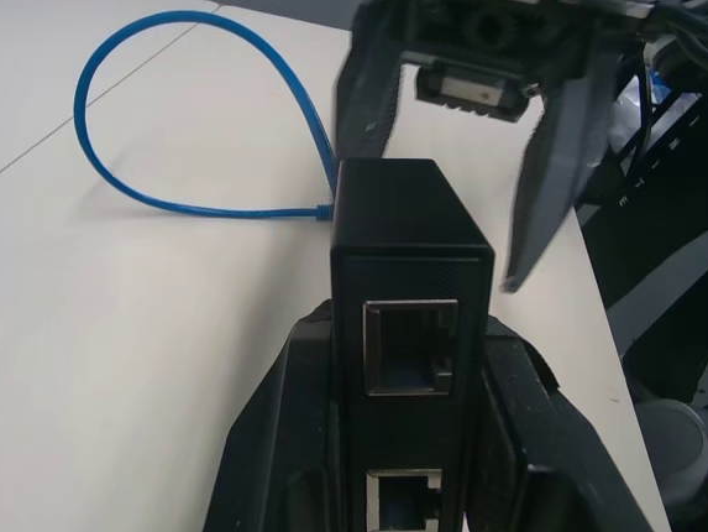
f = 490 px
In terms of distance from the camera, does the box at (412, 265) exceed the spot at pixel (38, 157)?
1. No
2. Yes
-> 1
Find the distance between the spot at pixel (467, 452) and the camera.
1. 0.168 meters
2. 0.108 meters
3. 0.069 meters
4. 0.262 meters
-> 3
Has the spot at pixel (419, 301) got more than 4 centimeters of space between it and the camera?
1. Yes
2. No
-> 1
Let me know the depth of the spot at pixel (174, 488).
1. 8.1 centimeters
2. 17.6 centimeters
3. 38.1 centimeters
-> 2
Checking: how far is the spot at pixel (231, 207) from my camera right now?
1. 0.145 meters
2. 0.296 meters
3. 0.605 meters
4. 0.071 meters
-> 2
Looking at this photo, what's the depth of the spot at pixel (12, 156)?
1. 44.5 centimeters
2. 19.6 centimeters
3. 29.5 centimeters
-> 3
